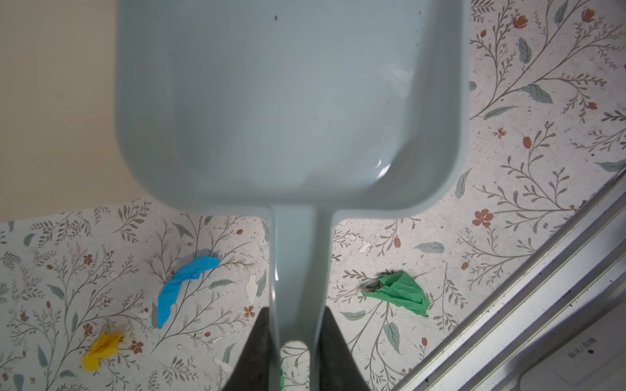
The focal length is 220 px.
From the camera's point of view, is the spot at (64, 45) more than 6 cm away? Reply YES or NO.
YES.

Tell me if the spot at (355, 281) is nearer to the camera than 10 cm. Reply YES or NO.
NO.

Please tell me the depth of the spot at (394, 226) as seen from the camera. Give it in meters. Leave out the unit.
0.237

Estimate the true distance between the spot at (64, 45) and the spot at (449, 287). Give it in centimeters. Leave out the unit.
35.8

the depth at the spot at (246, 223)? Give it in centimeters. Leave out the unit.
26.2

